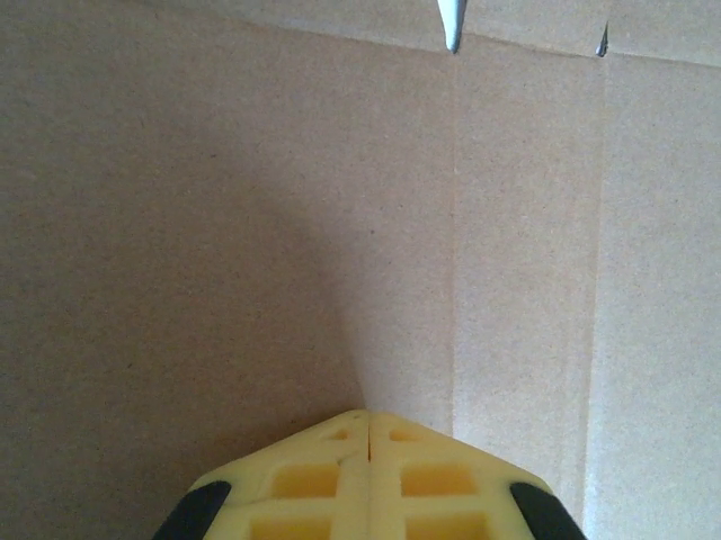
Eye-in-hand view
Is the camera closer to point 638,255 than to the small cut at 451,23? Nope.
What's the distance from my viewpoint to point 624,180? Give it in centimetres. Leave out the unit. 13.0
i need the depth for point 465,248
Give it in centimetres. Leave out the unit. 10.7
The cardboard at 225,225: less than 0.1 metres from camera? Yep.
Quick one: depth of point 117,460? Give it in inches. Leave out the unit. 3.1
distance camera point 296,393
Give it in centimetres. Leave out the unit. 9.1
